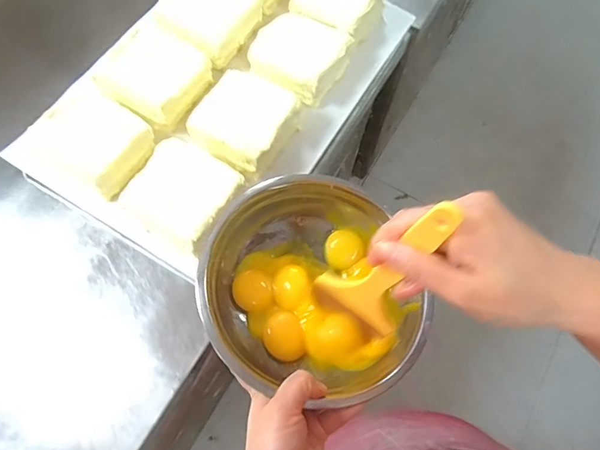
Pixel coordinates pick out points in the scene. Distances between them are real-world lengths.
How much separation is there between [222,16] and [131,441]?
1.975ft

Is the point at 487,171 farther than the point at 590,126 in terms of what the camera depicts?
Yes

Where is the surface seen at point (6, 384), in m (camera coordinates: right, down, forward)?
(-0.381, 0.206, 0.546)

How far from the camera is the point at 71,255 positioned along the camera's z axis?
60.0cm

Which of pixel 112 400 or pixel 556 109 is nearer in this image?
pixel 112 400

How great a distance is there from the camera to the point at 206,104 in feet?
1.977

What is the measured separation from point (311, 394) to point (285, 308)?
9.5 centimetres

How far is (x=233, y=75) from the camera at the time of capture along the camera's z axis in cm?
60.7

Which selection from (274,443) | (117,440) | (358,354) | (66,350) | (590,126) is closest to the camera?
(274,443)

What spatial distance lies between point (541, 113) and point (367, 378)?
4.805 feet

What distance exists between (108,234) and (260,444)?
1.397ft

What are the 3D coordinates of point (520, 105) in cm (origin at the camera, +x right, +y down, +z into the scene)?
(77.6, -42.2, 150.3)

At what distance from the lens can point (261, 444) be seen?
0.287 metres

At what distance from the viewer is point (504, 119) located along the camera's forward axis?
5.053ft

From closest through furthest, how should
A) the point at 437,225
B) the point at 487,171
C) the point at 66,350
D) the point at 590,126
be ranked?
the point at 437,225 < the point at 66,350 < the point at 590,126 < the point at 487,171

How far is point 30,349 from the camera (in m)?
0.570

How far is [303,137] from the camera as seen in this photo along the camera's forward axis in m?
0.636

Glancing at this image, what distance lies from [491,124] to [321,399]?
4.927ft

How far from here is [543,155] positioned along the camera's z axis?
60.49 inches

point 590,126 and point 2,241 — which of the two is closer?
point 2,241

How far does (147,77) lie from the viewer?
609mm

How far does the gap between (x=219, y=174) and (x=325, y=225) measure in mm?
190

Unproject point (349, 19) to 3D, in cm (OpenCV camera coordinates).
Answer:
(7.5, -31.2, 64.4)
